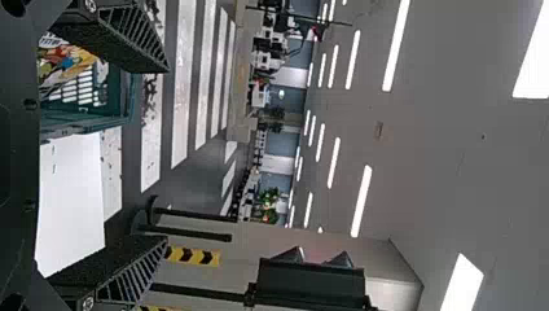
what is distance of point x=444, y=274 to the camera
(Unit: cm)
Approx. 228.5 centimeters
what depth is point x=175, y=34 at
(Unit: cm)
Approx. 286.1 centimeters
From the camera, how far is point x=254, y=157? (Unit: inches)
Approx. 550.6 inches
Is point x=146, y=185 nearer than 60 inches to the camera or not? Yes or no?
No
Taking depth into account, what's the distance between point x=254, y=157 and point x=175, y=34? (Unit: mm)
Approx. 11210 millimeters
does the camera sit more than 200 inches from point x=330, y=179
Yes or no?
Yes
